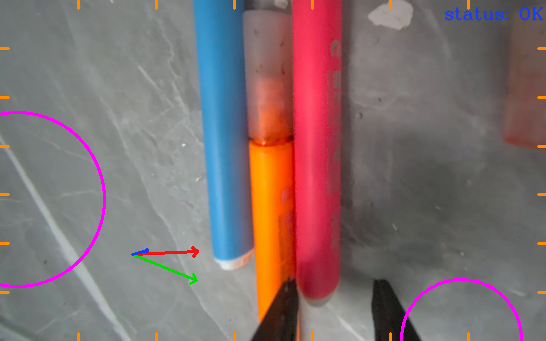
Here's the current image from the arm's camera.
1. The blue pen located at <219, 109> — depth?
0.092 metres
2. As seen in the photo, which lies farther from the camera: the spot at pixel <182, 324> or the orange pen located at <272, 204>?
The spot at pixel <182, 324>
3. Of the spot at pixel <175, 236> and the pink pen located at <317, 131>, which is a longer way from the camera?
The spot at pixel <175, 236>
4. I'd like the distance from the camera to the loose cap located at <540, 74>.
0.059 metres
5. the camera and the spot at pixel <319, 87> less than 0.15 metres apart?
Yes
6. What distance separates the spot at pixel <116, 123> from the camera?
0.124 metres
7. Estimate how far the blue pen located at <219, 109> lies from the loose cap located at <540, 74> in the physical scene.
0.092 metres
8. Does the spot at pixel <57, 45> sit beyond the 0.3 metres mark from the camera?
No
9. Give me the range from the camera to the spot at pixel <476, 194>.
0.085 metres
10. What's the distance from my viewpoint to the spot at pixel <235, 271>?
0.127 metres
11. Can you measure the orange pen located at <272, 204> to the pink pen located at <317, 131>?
0.029 metres
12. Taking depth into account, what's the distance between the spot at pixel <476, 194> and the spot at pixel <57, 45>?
0.162 metres
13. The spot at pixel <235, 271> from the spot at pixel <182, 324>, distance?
0.039 metres
